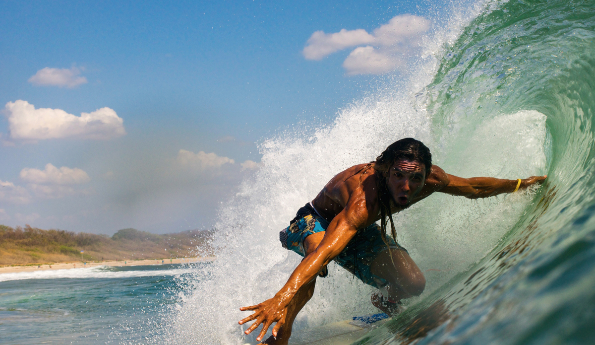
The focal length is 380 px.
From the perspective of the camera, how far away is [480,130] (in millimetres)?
5043

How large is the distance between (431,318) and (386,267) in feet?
4.38

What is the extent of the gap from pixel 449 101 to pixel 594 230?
178 inches

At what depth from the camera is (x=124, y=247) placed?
66.3 meters

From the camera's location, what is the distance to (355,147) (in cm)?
639

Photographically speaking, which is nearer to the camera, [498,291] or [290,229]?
[498,291]

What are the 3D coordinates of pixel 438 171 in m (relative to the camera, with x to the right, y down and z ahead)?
(1.08, -0.01, 2.94)

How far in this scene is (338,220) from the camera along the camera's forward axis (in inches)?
101

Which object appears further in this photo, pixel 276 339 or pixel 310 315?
pixel 310 315

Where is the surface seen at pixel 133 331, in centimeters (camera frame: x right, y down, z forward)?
(-269, 259, 627)

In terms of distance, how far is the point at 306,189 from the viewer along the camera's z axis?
6.63 meters

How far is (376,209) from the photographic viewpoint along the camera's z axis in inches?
106

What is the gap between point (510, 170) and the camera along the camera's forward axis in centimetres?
452

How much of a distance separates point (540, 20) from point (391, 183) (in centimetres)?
277

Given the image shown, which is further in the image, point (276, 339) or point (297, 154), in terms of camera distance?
point (297, 154)

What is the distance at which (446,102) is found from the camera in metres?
5.30

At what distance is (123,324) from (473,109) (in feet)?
23.1

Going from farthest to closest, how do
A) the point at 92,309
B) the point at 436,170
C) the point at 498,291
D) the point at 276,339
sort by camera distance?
1. the point at 92,309
2. the point at 436,170
3. the point at 276,339
4. the point at 498,291

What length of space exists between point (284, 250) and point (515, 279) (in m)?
5.14

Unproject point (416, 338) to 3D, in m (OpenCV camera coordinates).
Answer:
(0.49, 0.68, 1.57)

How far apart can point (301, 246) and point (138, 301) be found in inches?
422

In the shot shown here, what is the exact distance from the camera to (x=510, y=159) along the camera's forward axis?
4609 millimetres

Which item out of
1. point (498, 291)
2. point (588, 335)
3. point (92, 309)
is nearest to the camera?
point (588, 335)
